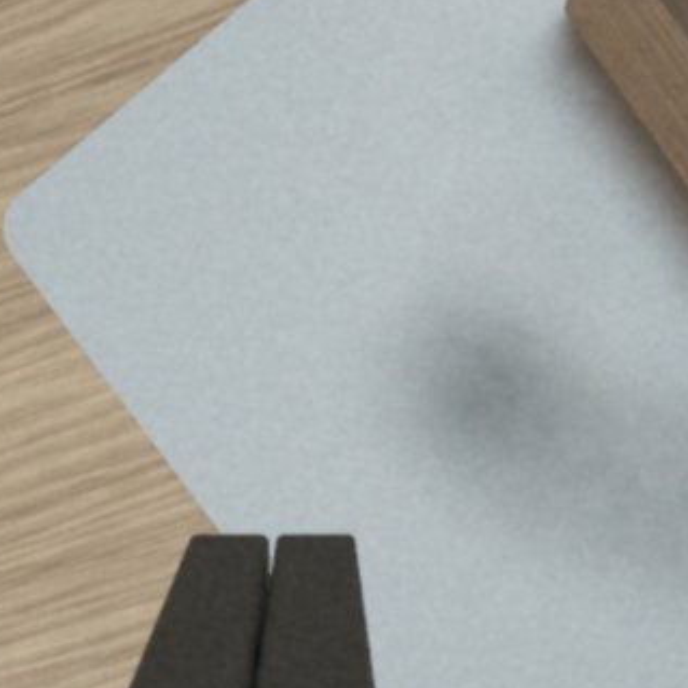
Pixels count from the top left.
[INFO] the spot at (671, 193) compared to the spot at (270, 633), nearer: spot at (270, 633)
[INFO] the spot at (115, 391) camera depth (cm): 34.5
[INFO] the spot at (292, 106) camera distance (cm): 32.9
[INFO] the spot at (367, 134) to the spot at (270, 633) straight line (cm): 24.0
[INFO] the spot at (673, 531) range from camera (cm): 32.0
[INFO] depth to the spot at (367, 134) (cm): 32.6
